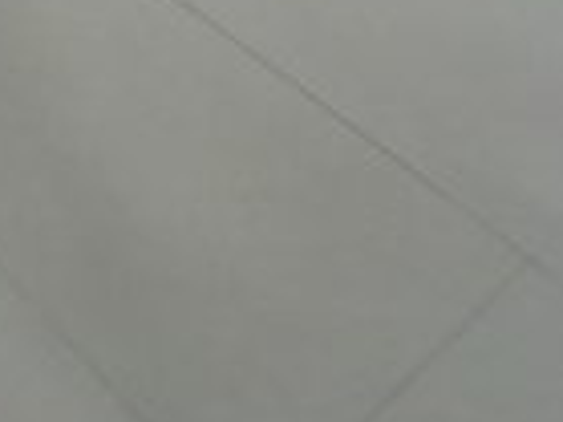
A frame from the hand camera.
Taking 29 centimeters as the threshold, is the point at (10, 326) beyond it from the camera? no
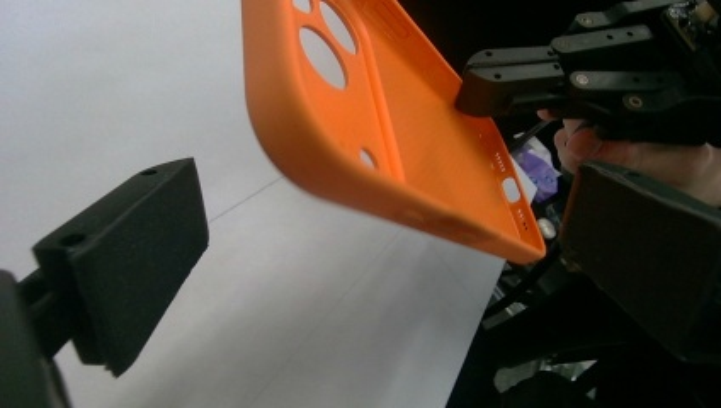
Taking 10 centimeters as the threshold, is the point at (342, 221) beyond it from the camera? yes
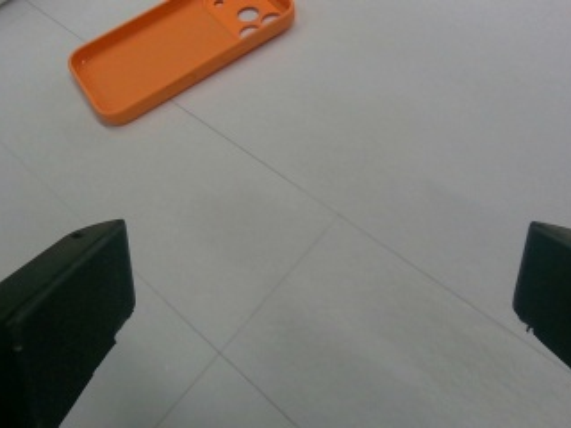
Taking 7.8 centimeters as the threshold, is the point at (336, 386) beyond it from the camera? yes
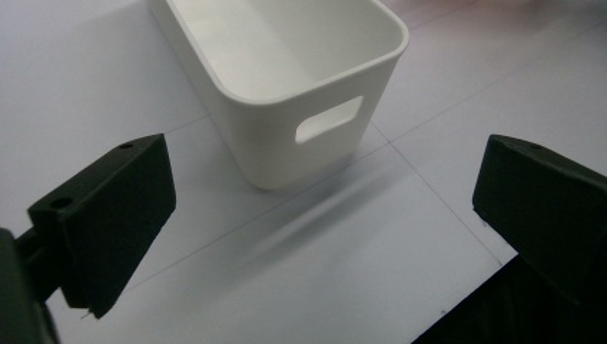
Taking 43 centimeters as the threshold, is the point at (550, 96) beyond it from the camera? no
